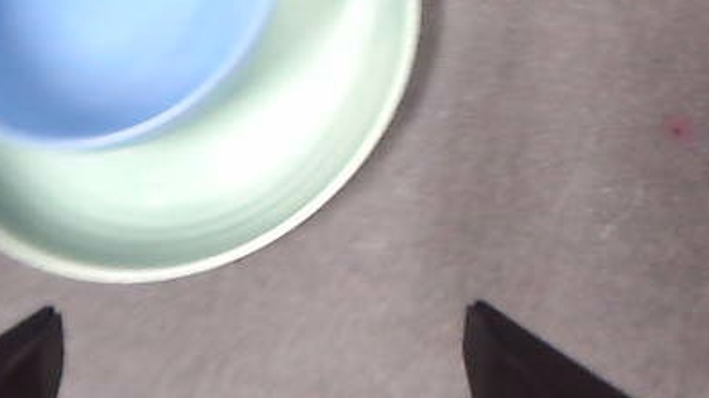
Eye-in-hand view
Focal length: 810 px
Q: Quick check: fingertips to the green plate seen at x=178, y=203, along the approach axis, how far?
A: I'd say 6.9 in.
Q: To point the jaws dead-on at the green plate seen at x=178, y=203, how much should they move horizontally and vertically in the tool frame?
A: You'd move 1.3 in to the left and 2.5 in down.
